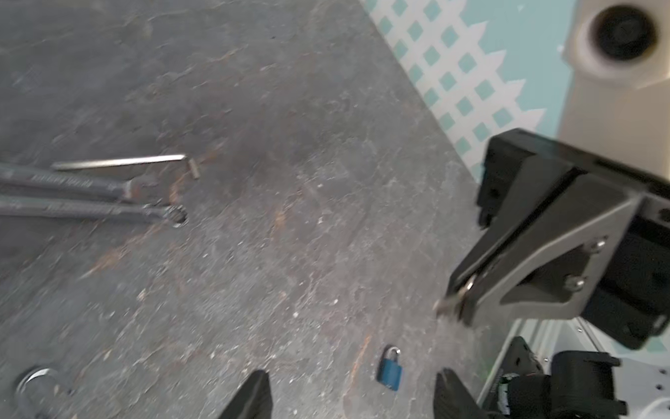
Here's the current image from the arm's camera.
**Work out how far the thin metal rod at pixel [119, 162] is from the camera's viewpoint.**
About 0.328 m

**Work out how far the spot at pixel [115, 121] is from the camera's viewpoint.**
About 0.342 m

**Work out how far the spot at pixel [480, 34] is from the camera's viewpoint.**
About 0.597 m

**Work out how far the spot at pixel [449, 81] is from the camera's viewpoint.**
About 0.666 m

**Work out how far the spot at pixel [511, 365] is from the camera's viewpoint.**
About 0.483 m

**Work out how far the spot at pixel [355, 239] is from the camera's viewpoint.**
About 0.442 m

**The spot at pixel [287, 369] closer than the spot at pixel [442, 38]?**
Yes

